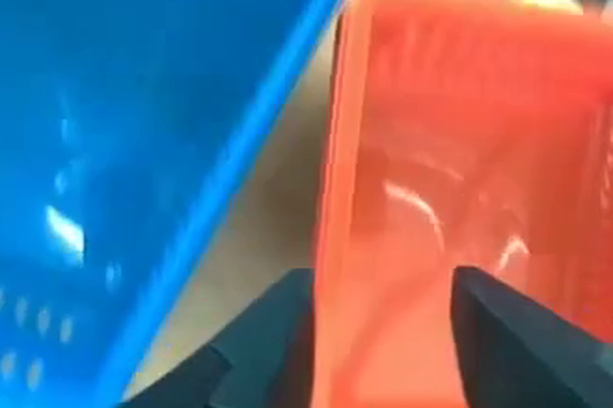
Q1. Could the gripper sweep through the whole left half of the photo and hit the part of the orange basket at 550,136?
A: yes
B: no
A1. B

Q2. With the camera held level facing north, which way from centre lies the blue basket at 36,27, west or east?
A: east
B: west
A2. B

